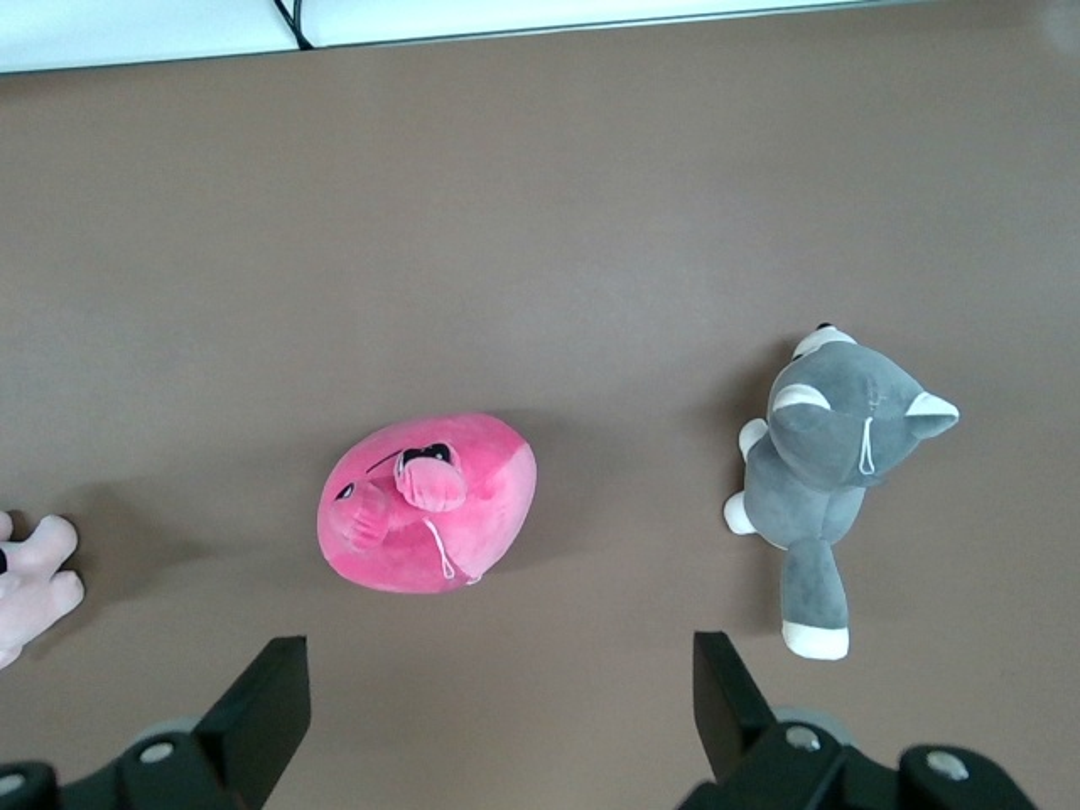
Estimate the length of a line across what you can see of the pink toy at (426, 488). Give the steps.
Physical size ≈ 14.2 cm
Opposite edges: (426, 419), (426, 593)
Size in pixels = 593 - 419 = 174 px
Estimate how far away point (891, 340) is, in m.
0.63
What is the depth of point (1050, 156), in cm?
61.9
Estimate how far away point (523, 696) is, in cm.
65.0
